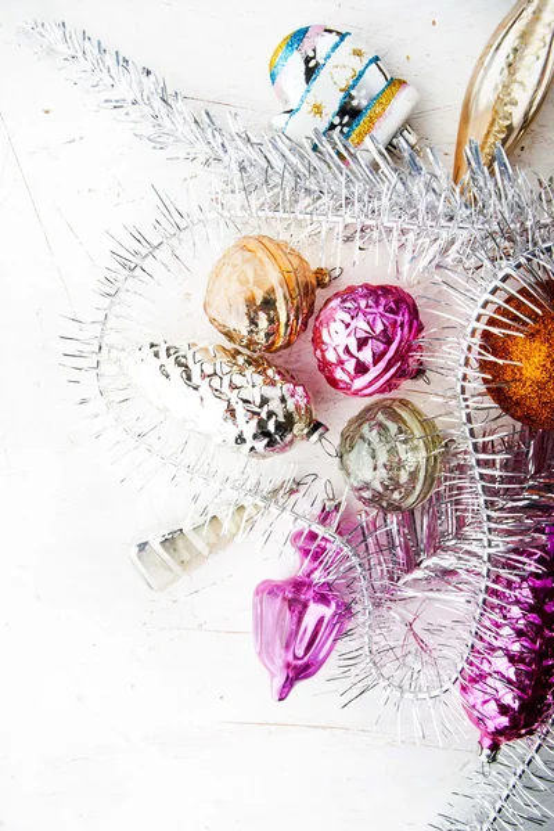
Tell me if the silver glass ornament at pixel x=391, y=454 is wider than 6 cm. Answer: Nope.
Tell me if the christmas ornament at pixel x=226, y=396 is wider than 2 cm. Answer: Yep.
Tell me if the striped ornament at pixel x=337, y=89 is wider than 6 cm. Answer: Nope.
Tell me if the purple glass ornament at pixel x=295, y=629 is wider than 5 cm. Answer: Nope.
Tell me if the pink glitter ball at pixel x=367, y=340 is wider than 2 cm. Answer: Yep.
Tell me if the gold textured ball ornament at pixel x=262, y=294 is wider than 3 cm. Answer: Yep.
